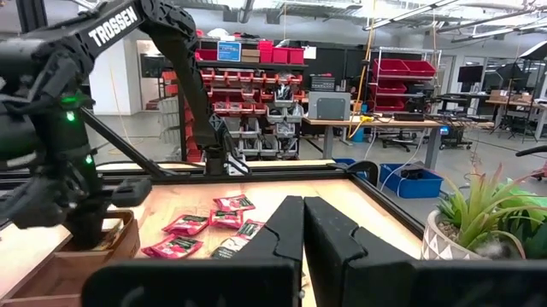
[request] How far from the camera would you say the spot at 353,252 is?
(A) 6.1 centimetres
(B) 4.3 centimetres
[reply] (A)
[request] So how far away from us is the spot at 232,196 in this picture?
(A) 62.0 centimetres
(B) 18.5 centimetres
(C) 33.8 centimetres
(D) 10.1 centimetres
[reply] (A)
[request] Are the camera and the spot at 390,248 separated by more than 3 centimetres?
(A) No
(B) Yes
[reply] (B)
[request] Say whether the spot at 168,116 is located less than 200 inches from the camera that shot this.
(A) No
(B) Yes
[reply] (B)
